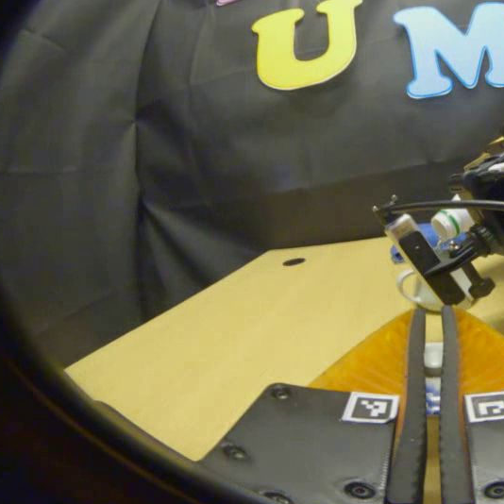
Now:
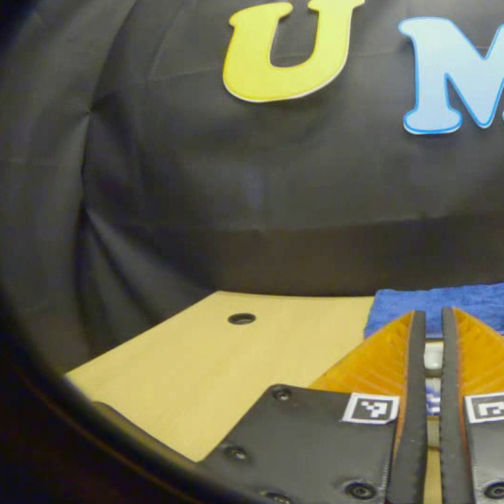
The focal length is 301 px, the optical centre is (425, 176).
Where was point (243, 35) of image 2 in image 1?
[267, 39]
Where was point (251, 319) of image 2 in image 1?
[301, 261]
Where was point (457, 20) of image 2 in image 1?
[440, 6]
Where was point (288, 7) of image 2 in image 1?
[300, 12]
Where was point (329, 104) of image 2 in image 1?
[348, 83]
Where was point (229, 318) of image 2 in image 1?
[283, 263]
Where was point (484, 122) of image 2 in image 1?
[471, 83]
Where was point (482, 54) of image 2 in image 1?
[463, 31]
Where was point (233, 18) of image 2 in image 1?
[255, 26]
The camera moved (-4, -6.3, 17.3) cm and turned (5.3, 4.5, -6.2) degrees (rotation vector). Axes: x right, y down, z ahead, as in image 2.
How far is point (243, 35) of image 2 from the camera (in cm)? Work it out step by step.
In image 1: (267, 39)
Lens distortion: too large to triangulate
Depth by eye ~ 57.6 cm
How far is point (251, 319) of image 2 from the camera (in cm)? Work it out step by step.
In image 1: (301, 261)
Lens distortion: too large to triangulate
Depth by eye ~ 45.6 cm
